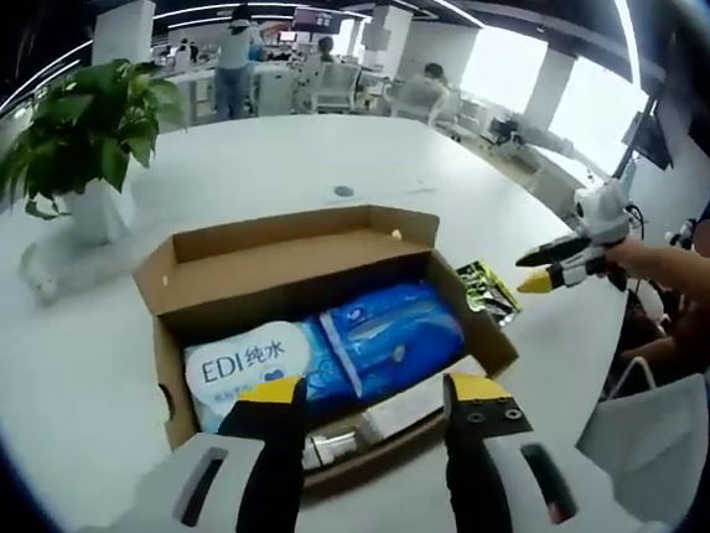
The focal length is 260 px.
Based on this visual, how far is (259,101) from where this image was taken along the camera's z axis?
2.415 meters

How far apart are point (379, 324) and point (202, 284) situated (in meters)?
0.181

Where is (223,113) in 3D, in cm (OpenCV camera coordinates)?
(-138.0, -156.7, 213.5)

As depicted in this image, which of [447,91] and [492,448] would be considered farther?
[447,91]

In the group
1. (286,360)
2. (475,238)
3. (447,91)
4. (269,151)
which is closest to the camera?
(286,360)

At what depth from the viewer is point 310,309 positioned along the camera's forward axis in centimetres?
25.3

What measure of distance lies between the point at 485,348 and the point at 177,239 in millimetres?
388

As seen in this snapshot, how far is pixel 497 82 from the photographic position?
11.407 feet

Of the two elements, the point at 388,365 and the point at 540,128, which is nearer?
the point at 388,365

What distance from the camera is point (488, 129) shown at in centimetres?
359.0

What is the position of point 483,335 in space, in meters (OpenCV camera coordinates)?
(0.130, 0.070, 0.238)

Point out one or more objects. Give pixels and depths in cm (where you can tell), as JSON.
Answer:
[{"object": "blue soft pack", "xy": [389, 335], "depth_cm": 23.6}, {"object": "pouch", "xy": [491, 289], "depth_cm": 38.5}, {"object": "brown cardboard shoe box", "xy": [333, 254]}, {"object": "potted plant", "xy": [78, 144]}]

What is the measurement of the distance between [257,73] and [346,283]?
307.0cm

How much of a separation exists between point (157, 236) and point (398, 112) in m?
2.846

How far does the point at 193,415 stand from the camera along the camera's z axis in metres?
0.160

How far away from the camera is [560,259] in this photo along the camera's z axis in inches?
11.80

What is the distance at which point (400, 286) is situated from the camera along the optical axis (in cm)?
28.5

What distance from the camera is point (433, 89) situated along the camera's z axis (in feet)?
7.582
